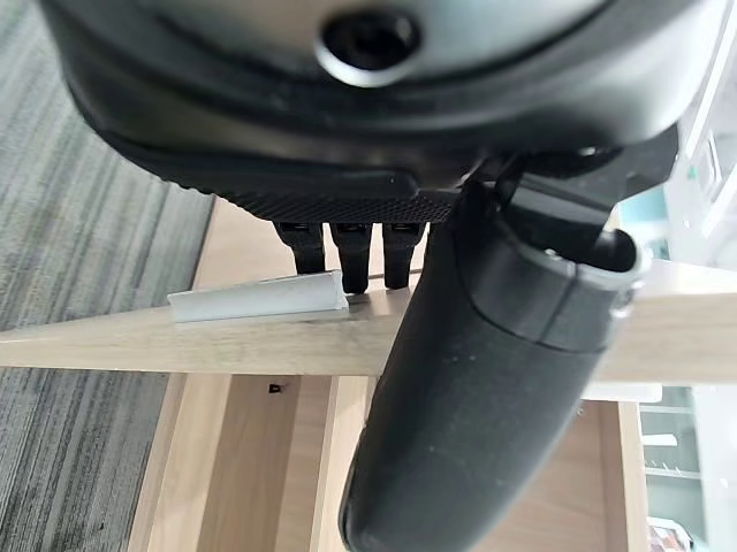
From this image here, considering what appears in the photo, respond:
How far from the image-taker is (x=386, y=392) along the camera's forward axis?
7.5cm

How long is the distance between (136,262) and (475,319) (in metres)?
0.829

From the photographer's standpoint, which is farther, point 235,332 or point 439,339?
point 235,332

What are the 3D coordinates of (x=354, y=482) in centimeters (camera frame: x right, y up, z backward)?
(-0.7, -4.6, -8.4)

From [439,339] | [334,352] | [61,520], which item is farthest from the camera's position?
[61,520]

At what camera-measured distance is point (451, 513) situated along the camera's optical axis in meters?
0.072

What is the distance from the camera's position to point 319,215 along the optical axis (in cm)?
9.2

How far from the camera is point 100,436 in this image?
2.109ft

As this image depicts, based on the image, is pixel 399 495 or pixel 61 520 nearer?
pixel 399 495

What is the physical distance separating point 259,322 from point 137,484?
2.639 feet

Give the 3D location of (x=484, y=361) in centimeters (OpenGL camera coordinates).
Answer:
(1.8, -1.3, -6.2)

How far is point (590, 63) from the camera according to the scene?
0.038 metres

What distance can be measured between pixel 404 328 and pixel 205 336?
3.99 inches

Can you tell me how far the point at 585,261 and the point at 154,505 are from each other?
2.777 ft

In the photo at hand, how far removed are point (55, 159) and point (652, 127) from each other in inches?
33.55

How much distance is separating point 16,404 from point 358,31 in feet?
2.628

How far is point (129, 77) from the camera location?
0.044 meters

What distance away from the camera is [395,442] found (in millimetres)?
72

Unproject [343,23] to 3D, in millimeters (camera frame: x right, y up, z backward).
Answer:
(-4, 29, -37)

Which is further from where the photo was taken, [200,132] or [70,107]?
[70,107]

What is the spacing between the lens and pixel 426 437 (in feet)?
0.225

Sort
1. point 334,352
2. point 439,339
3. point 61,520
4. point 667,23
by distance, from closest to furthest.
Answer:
point 667,23, point 439,339, point 334,352, point 61,520

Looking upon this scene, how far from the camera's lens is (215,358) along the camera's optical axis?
0.140 metres
